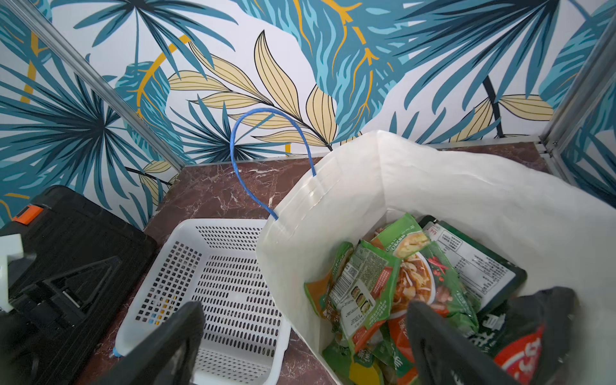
Q: Looking at this photo, is the spot at pixel column 519, row 220 farther from the camera than the spot at pixel column 250, row 267?
A: No.
Q: How far is the spot at pixel column 503, row 100 from me, looking through this camera?
A: Approximately 49.0 centimetres.
Q: Guess how far the spot at pixel column 268, row 358 is from the lens.
A: The depth is 41.1 centimetres.
Q: Determine the distance from the spot at pixel column 306, row 217 to the spot at pixel column 503, row 100.
A: Looks like 53.8 centimetres.
Q: Could you work out the distance between the spot at pixel column 268, row 358 and the spot at pixel column 250, row 267?
A: Roughly 18.2 centimetres in a straight line.
